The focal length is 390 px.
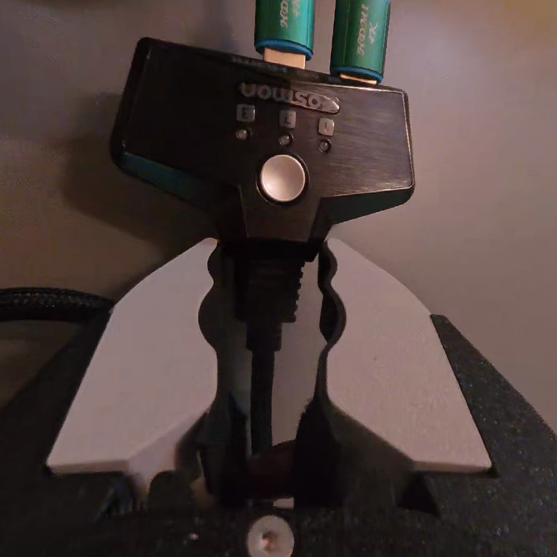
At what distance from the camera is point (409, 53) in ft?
0.589

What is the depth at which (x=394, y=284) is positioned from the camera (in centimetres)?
10.5

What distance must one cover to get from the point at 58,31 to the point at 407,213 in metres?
0.151

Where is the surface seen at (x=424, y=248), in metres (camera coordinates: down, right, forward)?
(-0.014, 0.067, 0.181)

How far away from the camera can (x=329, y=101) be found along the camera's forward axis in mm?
125

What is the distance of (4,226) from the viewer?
0.125 meters

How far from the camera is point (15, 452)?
0.211 ft

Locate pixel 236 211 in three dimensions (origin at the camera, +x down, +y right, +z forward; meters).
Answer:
(-0.021, -0.013, 0.120)

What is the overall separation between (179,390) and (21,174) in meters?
0.099

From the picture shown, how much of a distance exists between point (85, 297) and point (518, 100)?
8.82 inches

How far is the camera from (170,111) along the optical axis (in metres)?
0.113

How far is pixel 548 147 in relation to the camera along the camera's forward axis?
0.688 feet

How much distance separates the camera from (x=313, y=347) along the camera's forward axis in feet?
0.530

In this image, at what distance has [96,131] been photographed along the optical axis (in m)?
0.134

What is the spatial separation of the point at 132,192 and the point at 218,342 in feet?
0.205

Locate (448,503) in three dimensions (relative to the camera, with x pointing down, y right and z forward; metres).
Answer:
(0.033, 0.025, 0.059)
